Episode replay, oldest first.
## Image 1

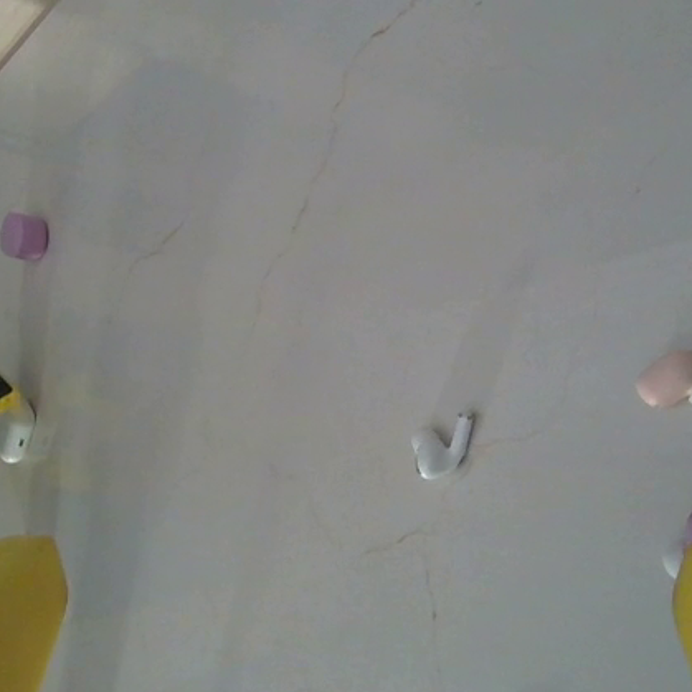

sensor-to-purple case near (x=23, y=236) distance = 58.1 cm
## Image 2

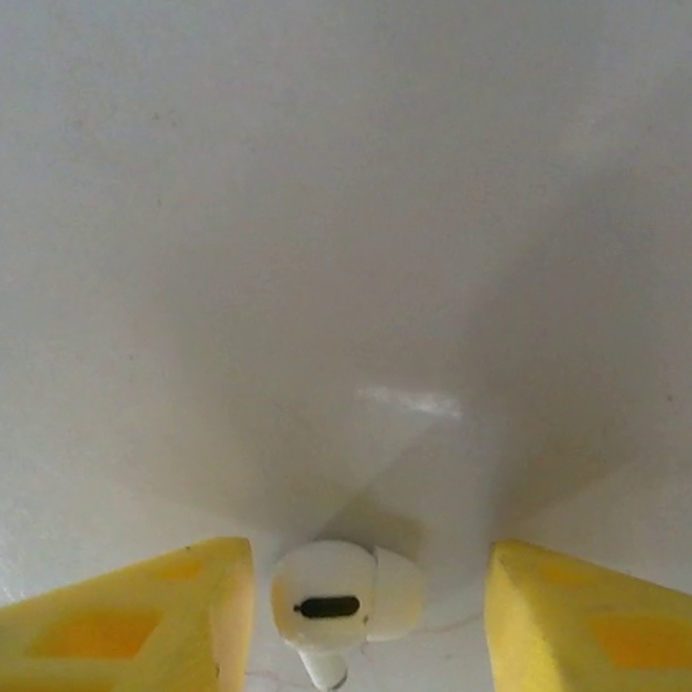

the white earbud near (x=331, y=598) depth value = 8.8 cm
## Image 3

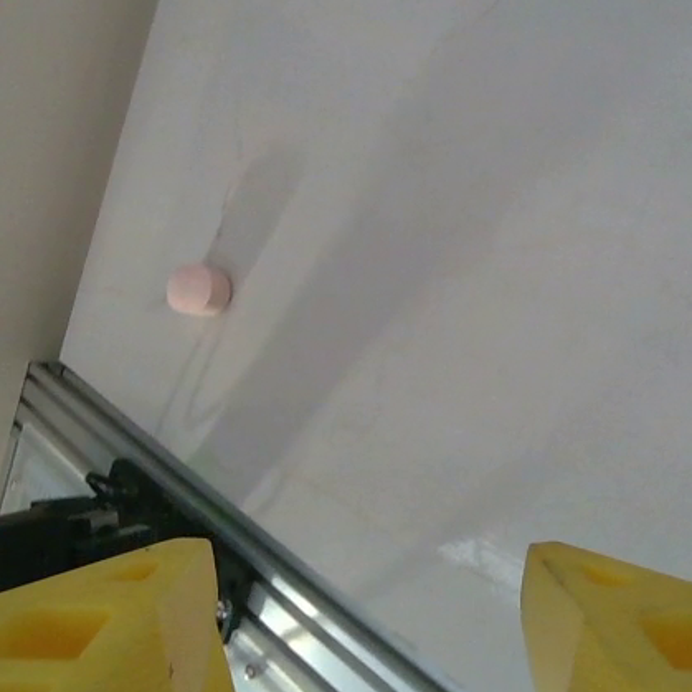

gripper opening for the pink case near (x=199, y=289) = 5.6 cm
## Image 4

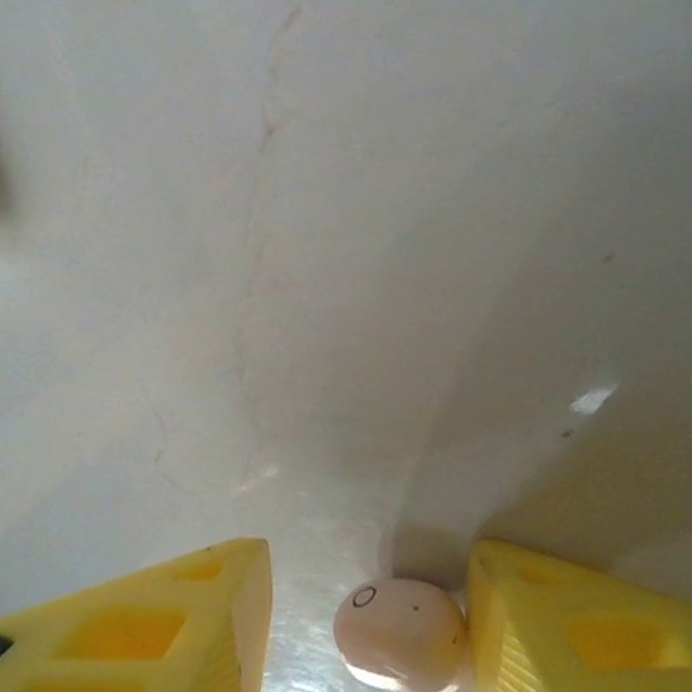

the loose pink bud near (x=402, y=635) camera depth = 8.8 cm
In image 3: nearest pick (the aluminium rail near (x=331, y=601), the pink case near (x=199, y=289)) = the aluminium rail
